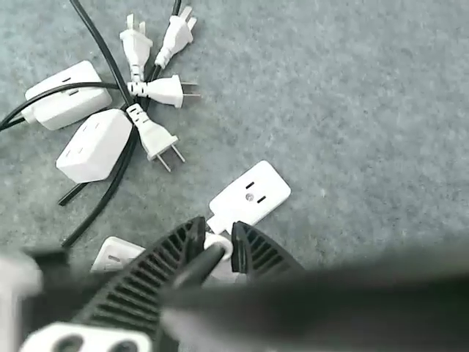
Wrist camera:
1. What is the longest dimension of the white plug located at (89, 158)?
About 0.055 m.
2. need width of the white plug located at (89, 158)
About 0.034 m.
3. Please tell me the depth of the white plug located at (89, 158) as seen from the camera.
About 0.200 m.
